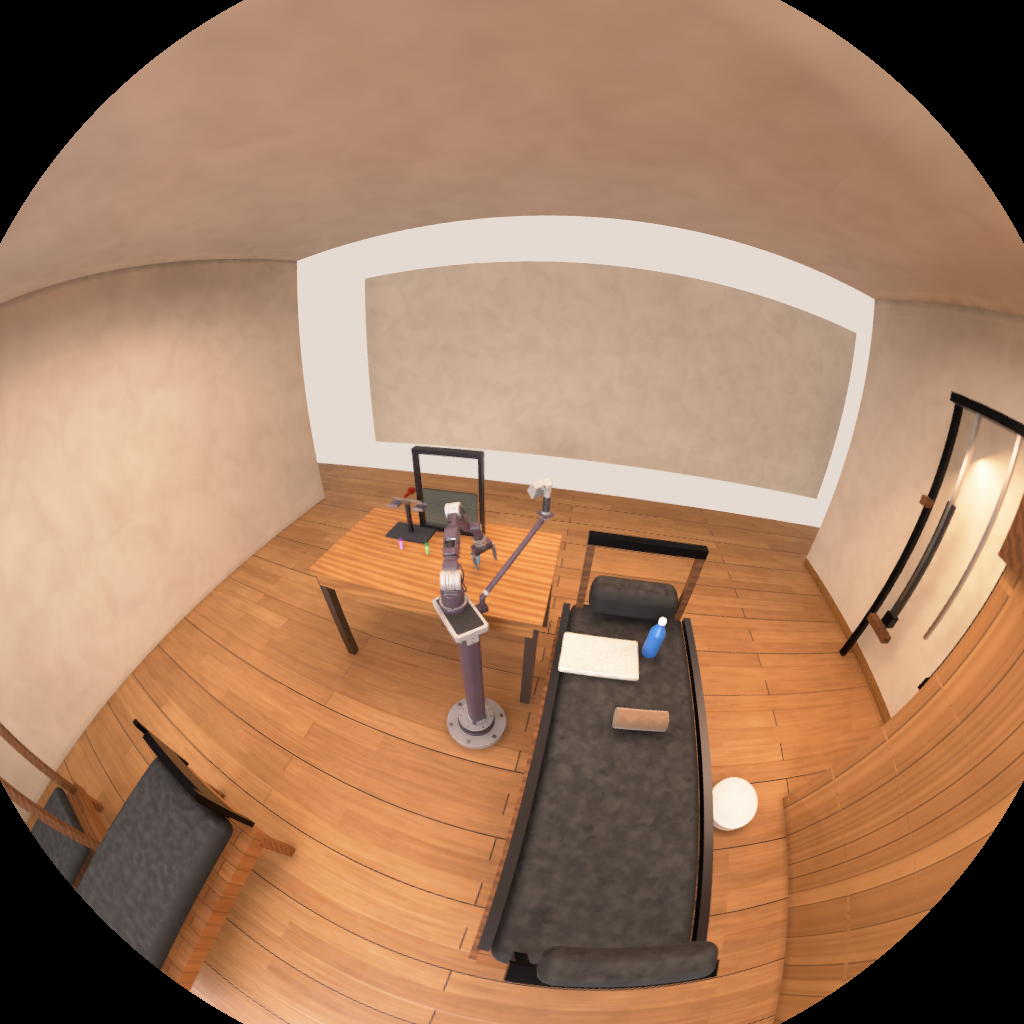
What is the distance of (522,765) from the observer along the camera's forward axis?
162.0 centimetres

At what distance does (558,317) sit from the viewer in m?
4.673

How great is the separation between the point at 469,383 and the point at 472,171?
4.118 meters

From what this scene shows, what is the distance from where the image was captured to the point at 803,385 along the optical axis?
4047 millimetres

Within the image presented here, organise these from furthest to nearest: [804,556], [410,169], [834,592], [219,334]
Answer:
[804,556] → [834,592] → [219,334] → [410,169]

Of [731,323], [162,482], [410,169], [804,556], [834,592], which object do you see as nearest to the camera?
[410,169]

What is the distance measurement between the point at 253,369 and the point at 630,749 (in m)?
4.369

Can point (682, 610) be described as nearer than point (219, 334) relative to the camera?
Yes

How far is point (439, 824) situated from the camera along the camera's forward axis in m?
1.273

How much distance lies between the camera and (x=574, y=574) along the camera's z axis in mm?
3154

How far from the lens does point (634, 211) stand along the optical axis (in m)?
1.893

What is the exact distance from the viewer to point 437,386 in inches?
222.46

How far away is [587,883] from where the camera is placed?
2.108ft

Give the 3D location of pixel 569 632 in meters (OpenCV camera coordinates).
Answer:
(0.285, 0.597, 1.643)

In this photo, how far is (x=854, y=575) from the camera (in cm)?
220.0

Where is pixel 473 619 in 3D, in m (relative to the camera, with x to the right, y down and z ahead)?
(-0.158, 0.442, 1.381)

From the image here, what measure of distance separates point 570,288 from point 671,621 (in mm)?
4763

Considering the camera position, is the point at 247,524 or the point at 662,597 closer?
the point at 662,597

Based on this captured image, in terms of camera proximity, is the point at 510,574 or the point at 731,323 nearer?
the point at 510,574

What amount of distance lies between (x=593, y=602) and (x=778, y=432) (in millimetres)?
5273

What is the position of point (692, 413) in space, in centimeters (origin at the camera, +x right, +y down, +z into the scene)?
(286.0, -156.1, 486.6)

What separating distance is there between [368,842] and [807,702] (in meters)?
3.069

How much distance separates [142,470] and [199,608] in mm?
1441
